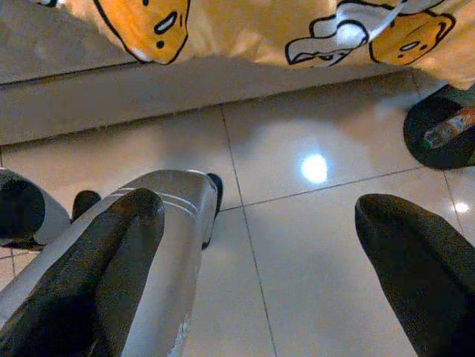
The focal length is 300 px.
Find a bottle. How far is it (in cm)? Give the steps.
Position in the image: (461, 122)
Endpoints: (444, 121), (454, 137)
Size in the image = √((454 - 444)² + (137 - 121)²) = 19 px
True size ≈ 4.1 cm
Distance = focal length × true size / size in the image = 300 × 4.1 / 19 = 64.7 cm
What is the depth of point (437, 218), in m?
0.077
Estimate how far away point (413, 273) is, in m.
0.073
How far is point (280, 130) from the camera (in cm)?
72.6
